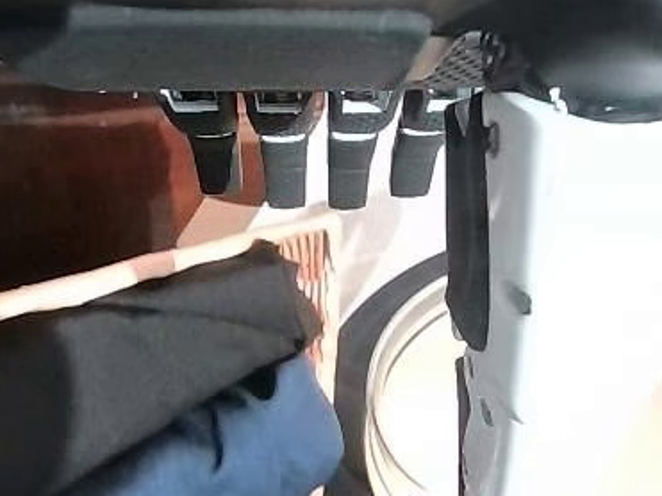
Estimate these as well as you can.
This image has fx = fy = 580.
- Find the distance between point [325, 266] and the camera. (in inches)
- 14.4 in.
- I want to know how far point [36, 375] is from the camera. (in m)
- 0.252 m.
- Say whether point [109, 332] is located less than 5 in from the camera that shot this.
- No.
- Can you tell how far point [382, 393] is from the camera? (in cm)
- 48.6 cm.
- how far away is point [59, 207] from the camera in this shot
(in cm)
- 30.4 cm.
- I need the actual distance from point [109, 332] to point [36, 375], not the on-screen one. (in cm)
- 3.6 cm.
